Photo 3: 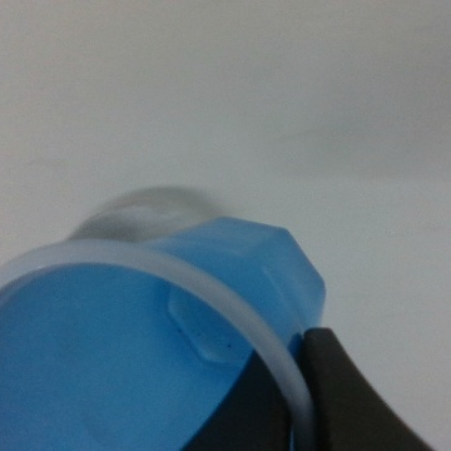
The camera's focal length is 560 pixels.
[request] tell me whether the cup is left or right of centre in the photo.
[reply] Left
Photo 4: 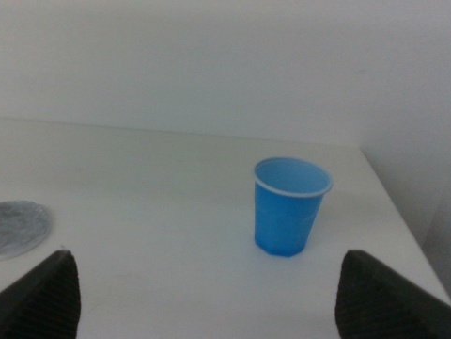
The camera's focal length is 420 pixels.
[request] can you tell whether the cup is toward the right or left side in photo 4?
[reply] Right
